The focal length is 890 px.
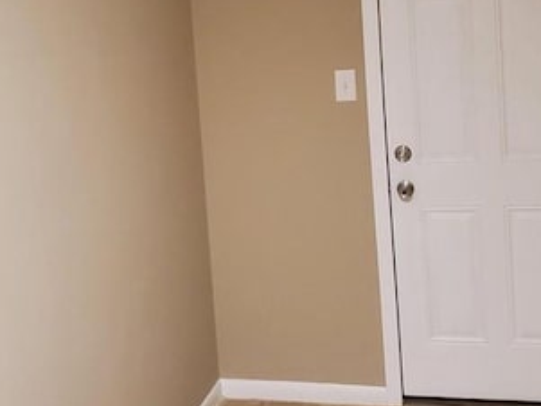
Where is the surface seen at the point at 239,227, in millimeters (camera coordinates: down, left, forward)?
(95, 124, 3577)

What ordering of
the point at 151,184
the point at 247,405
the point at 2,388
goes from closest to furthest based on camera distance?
the point at 2,388, the point at 151,184, the point at 247,405

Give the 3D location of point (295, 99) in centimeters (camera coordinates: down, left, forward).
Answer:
(-40, -10, 341)

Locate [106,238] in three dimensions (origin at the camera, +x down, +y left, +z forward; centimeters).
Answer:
(11, 50, 268)

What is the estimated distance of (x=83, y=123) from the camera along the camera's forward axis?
252cm

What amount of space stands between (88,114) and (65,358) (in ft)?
2.27

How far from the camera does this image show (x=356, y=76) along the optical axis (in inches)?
131

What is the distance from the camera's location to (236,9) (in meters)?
3.38

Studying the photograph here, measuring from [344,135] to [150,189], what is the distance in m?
0.82

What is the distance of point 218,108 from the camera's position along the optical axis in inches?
137

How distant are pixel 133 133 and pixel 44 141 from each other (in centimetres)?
60

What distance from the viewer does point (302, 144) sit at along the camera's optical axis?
11.3ft

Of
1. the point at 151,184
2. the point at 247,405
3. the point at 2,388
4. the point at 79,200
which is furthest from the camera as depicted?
the point at 247,405

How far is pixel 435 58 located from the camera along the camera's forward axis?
3.25m

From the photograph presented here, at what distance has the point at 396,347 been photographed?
3.54m

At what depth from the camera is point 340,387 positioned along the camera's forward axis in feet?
11.9

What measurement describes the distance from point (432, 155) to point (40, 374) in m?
1.70

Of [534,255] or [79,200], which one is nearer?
[79,200]

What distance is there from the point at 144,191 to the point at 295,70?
814 millimetres

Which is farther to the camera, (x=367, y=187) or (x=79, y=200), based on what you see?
(x=367, y=187)

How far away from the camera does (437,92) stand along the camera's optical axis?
3.28m

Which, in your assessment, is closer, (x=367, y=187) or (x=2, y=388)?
(x=2, y=388)

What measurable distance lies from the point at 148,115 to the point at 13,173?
2.96 feet
